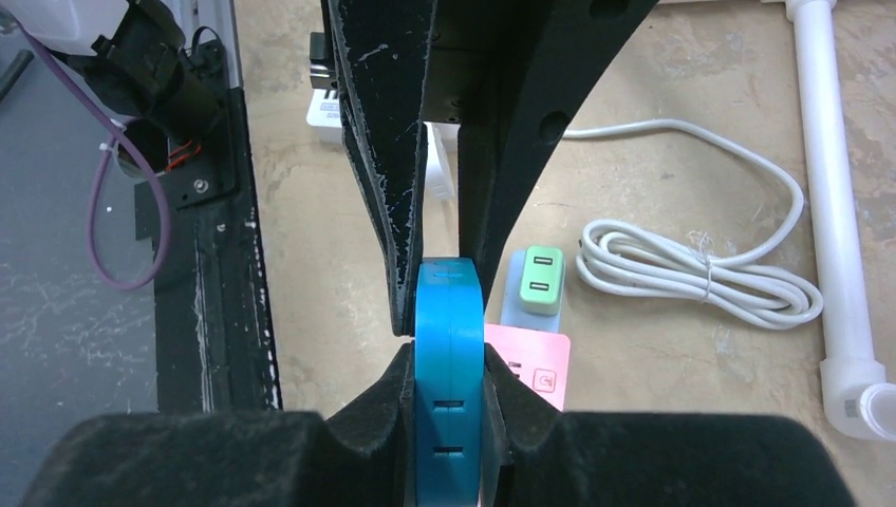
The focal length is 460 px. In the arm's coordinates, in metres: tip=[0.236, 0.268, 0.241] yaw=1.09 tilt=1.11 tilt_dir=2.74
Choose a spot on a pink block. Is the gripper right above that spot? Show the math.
Pink block: at (533, 351)
Spot straight below the gripper: (450, 341)
Gap right in the picture ≈ 0.025 m
Gap up in the picture ≈ 0.010 m, after correcting for the viewing angle (in raw pixels, the point is below the landing spot)
Picture right, in the arm's axes = (cos(yaw), sin(yaw)) = (cos(1.09), sin(1.09)) = (0.462, 0.887)
Picture up, in the arm's axes = (-sin(yaw), cos(yaw)) = (-0.887, 0.462)
Move = gap right * picture right + gap up * picture up = 0.025 * (0.462, 0.887) + 0.010 * (-0.887, 0.462) = (0.003, 0.027) m
Goal = tip + move = (0.236, 0.268) + (0.003, 0.027) = (0.239, 0.295) m
Length of the move = sqrt(0.003^2 + 0.027^2) = 0.027 m
Lined up (within 0.02 m)? 0.027 >= 0.02, so no
